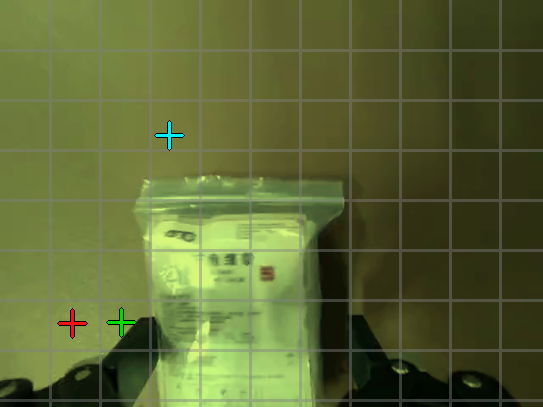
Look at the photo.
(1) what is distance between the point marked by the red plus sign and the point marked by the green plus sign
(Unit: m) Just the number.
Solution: 0.024
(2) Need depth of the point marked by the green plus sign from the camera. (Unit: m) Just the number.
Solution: 0.157
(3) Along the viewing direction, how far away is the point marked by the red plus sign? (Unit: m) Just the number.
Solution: 0.157
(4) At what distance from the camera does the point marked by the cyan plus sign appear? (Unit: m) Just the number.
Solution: 0.151
